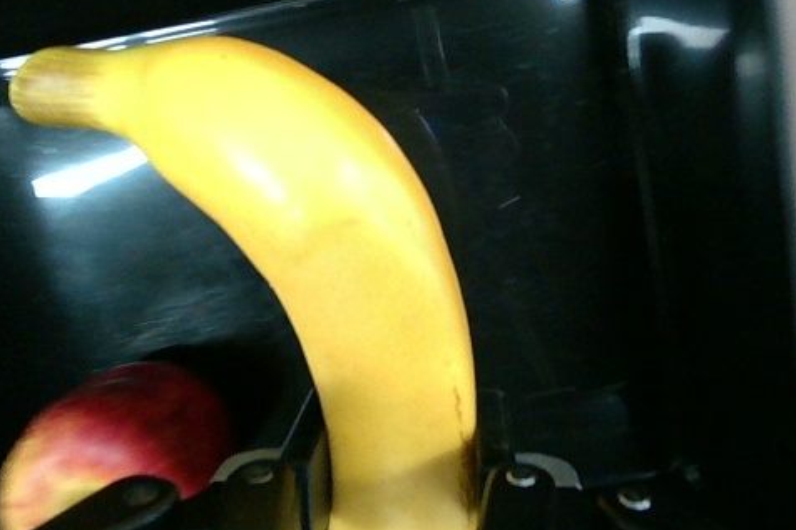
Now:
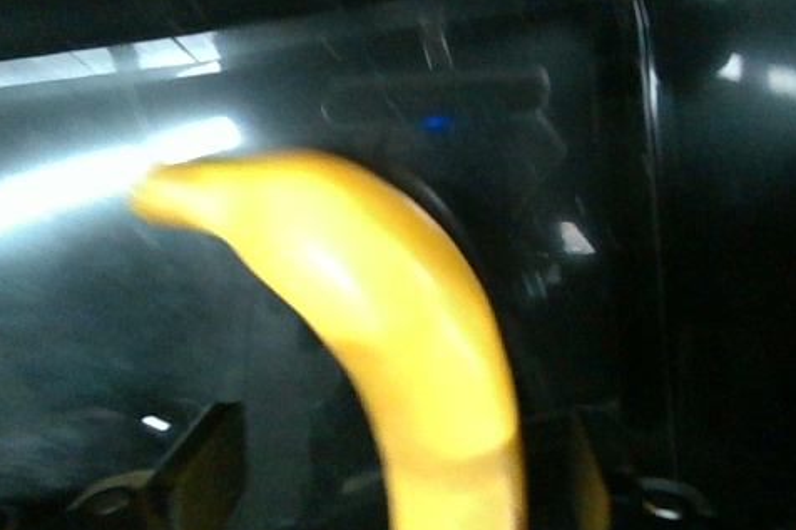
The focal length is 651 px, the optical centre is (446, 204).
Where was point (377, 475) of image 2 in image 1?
hidden
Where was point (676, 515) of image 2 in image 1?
on the gripper
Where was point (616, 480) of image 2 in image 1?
on the gripper
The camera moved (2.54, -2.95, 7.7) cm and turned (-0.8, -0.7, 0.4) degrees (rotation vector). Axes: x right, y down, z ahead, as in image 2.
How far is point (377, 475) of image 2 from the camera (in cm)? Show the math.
Same point in image 1: hidden, so can't triangulate
Depth ≈ 18.9 cm
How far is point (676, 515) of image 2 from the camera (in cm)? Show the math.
Same point in image 1: it moves with the camera, so can't triangulate
Depth ≈ 10.7 cm
